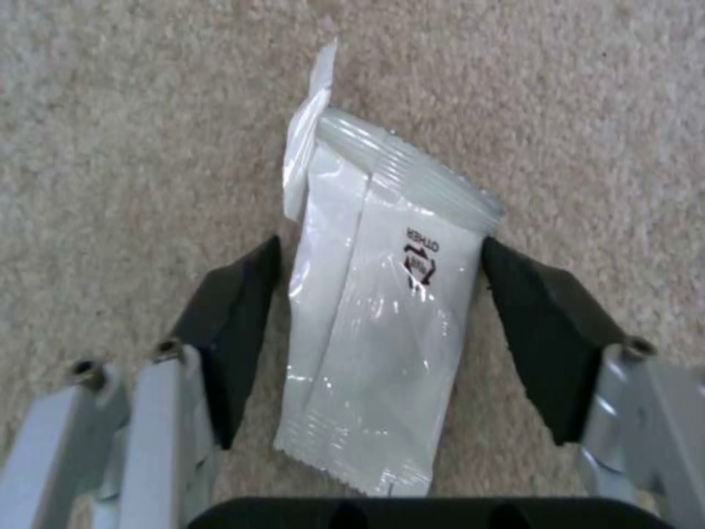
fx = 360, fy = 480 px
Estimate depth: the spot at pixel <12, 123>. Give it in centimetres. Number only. 12.1
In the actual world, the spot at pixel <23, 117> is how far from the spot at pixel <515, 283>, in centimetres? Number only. 17.1
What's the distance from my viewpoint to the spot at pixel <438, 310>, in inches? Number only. 4.5
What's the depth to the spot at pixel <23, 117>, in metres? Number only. 0.122
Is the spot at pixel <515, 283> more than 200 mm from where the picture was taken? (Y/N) N.
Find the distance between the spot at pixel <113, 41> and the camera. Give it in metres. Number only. 0.127
